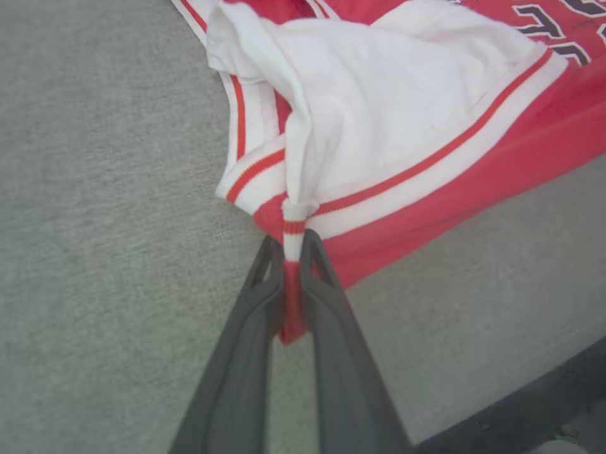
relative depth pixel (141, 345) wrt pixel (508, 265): -2 cm
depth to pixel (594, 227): 15 cm
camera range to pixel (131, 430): 12 cm
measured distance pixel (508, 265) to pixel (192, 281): 14 cm
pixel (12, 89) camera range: 15 cm
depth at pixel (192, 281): 13 cm
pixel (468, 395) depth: 14 cm
